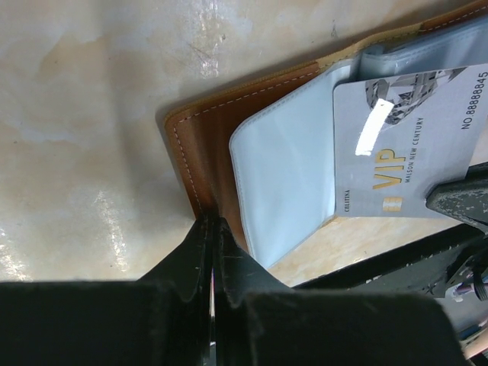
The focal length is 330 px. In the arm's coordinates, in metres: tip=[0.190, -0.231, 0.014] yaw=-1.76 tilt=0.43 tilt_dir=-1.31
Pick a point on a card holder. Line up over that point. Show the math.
Card holder: pixel (210, 137)
Spot straight below the gripper: (207, 218)
Gap right in the image ~ 0.000 m
Gap up in the image ~ 0.046 m
Image right, in the arm's axes = (cos(yaw), sin(yaw)) = (cos(-1.76), sin(-1.76)) = (-0.188, -0.982)
Image up, in the arm's axes = (-sin(yaw), cos(yaw)) = (0.982, -0.188)
Move = gap right * image right + gap up * image up = 0.000 * (-0.188, -0.982) + 0.046 * (0.982, -0.188) = (0.045, -0.009) m
Target = tip + move = (0.190, -0.231) + (0.045, -0.009) = (0.235, -0.240) m
Length of the move = sqrt(0.045**2 + (-0.009)**2) = 0.046 m
Already lined up (within 0.02 m)? 0.046 >= 0.02, so no
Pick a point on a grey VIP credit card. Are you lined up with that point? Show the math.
Grey VIP credit card: pixel (409, 145)
Spot straight below the gripper: (207, 218)
Gap right in the image ~ 0.084 m
Gap up in the image ~ 0.032 m
Image right, in the arm's axes = (cos(yaw), sin(yaw)) = (cos(-1.76), sin(-1.76)) = (-0.188, -0.982)
Image up, in the arm's axes = (-sin(yaw), cos(yaw)) = (0.982, -0.188)
Move = gap right * image right + gap up * image up = 0.084 * (-0.188, -0.982) + 0.032 * (0.982, -0.188) = (0.016, -0.089) m
Target = tip + move = (0.190, -0.231) + (0.016, -0.089) = (0.206, -0.320) m
Length of the move = sqrt(0.016**2 + (-0.089)**2) = 0.090 m
Lined up (within 0.02 m)? 0.090 >= 0.02, so no
